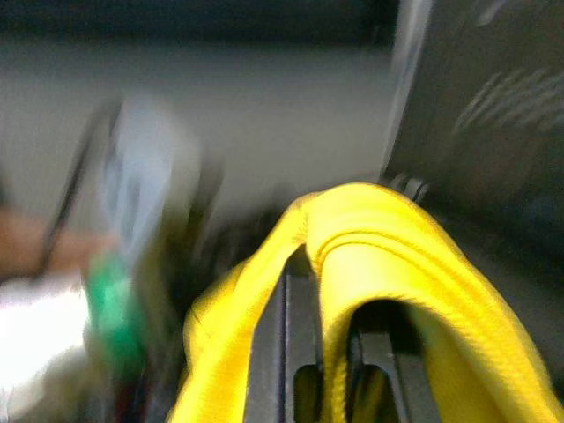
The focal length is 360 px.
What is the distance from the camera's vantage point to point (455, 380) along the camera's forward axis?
0.233ft

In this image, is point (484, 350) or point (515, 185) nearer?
point (484, 350)

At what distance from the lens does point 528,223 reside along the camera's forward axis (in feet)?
1.17

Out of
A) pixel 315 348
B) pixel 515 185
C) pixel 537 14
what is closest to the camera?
pixel 315 348

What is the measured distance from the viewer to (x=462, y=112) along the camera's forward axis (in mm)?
386

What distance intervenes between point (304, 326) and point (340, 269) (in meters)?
0.01

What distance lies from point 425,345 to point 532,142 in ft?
1.17

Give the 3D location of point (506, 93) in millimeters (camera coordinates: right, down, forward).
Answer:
(221, -110, 344)

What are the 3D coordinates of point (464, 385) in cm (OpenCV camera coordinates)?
(3.7, 3.6, 7.1)

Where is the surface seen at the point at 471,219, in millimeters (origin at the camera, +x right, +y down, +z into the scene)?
(219, 15, 405)

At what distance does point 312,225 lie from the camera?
10.0cm

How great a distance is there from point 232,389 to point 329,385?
22 millimetres

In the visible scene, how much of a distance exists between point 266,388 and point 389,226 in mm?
45

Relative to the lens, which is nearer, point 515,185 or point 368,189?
point 368,189

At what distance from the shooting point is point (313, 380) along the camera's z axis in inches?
2.54

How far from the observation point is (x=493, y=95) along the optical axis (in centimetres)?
35.5

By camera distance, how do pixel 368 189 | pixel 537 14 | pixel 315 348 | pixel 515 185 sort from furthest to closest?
pixel 515 185 > pixel 537 14 > pixel 368 189 > pixel 315 348

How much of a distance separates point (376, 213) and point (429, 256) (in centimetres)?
1.8

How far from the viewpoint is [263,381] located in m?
0.06

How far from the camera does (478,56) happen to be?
354mm

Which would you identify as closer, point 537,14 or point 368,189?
point 368,189

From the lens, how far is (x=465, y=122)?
1.269ft

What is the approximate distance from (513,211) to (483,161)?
6.0 cm
